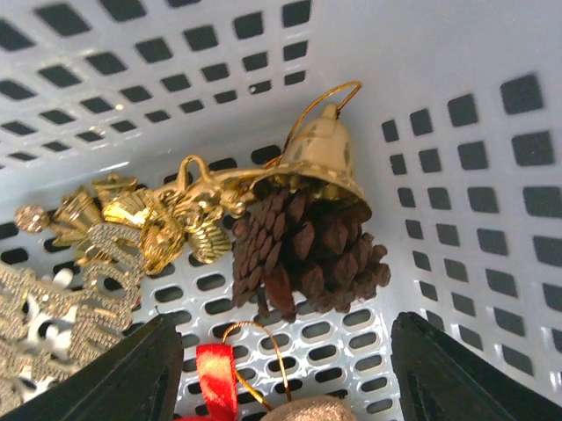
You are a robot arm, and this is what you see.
Tell me how far it is between the gold bell located at (x=326, y=163) and the brown pine cone located at (x=307, y=246).
a: 5.8 centimetres
b: 2.7 centimetres
c: 0.6 centimetres
d: 1.3 centimetres
Answer: b: 2.7 centimetres
Find the distance between the gold bell located at (x=326, y=163) and the camera.
a: 3.7 centimetres
b: 6.1 centimetres
c: 10.1 centimetres
d: 2.2 centimetres
Answer: c: 10.1 centimetres
Which is nearer to us in this shot, the brown pine cone located at (x=307, y=246) or the red ribbon located at (x=215, y=379)?
a: the red ribbon
b: the brown pine cone
Answer: b: the brown pine cone
how far apart the red ribbon located at (x=215, y=379) and pixel (x=405, y=113)
a: 22.8 centimetres
b: 11.1 centimetres
Answer: b: 11.1 centimetres
is the camera less than 7 centimetres away from pixel (x=346, y=351)
a: No
b: Yes
Answer: a: No
For this image, determine the depth of pixel (x=85, y=311).
a: 33.7 centimetres
b: 57.5 centimetres
c: 11.5 centimetres
d: 19.7 centimetres
Answer: c: 11.5 centimetres
I want the one farther from the camera, pixel (x=148, y=366) or pixel (x=405, y=113).
a: pixel (x=148, y=366)
b: pixel (x=405, y=113)
Answer: b: pixel (x=405, y=113)
How far does pixel (x=252, y=336) lie from the point of view of this shot?
a: 8.5 centimetres
b: 12.6 centimetres
Answer: b: 12.6 centimetres
